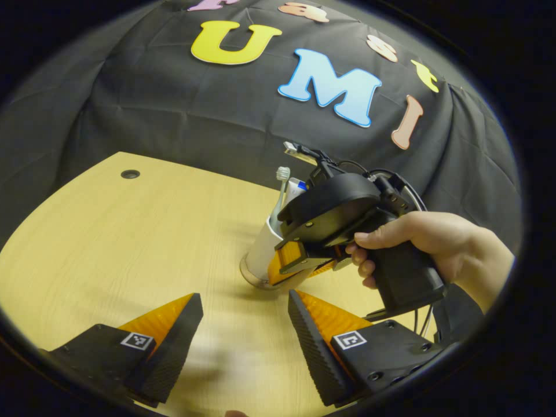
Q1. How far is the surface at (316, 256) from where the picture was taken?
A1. 0.182 meters

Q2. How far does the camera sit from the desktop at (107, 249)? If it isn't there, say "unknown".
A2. 0.211 meters

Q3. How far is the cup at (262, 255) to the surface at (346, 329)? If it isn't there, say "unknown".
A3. 0.219 meters

